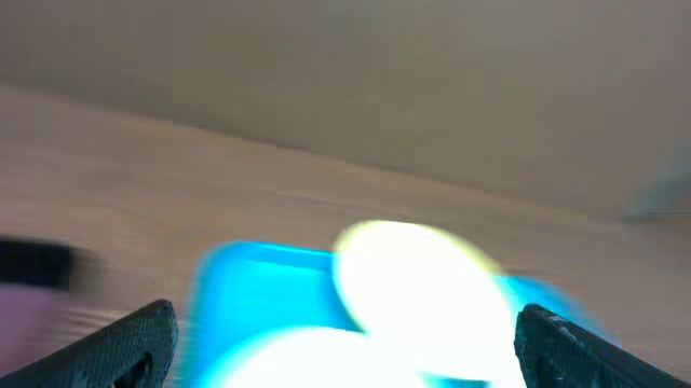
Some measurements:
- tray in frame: Yes
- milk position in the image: No milk visible
